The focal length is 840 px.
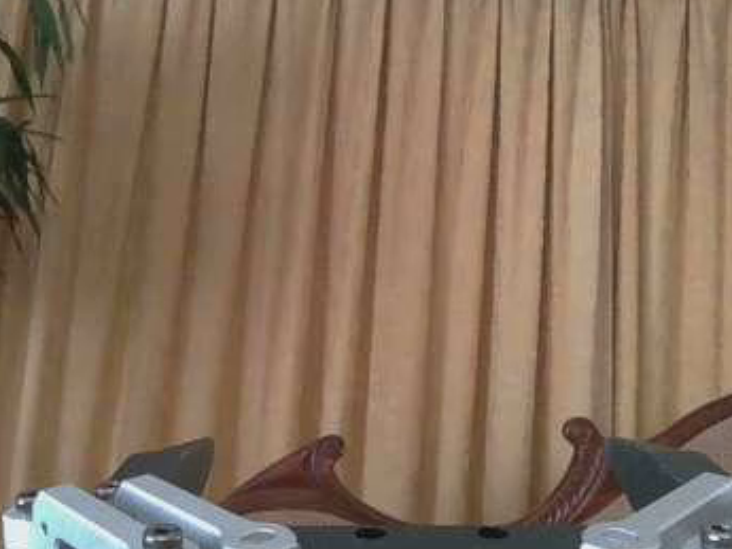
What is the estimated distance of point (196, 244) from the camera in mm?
2405

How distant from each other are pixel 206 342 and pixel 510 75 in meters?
1.19

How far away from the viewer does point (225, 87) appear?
246.2cm

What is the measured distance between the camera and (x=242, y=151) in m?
2.44

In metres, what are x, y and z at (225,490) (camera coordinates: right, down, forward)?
(-0.381, 0.588, 2.285)

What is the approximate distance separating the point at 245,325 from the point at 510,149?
3.046 feet

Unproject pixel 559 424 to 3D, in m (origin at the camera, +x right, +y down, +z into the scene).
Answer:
(0.535, 0.418, 2.325)

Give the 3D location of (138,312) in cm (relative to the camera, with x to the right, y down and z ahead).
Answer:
(-64.4, 10.8, 237.4)

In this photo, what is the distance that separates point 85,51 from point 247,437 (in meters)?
1.22

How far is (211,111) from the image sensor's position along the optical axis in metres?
2.45

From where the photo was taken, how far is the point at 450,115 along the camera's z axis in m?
2.49

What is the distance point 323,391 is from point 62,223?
88.4 cm

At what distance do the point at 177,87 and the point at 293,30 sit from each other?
0.39 meters

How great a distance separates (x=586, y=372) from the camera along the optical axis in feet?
7.69

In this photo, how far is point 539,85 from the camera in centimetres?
248.3

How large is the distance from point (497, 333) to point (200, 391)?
85.2cm

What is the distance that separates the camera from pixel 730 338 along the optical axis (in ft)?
8.00

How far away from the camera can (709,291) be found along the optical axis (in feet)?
8.14
